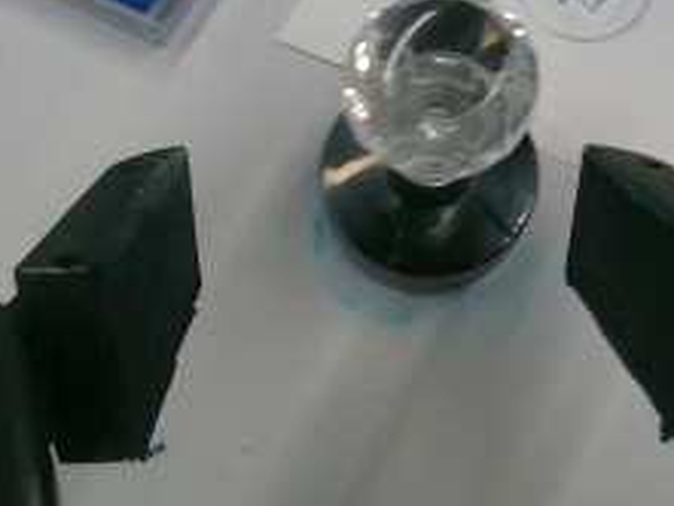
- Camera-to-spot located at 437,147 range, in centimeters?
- 12 centimeters
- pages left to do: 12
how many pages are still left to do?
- there are 12 pages left to do.
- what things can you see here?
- a black object with a clear knob, some white paper, and the corner of a clear case with something blue
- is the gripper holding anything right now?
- no, nothing, its jaws are open
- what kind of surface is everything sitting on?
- a plain white surface
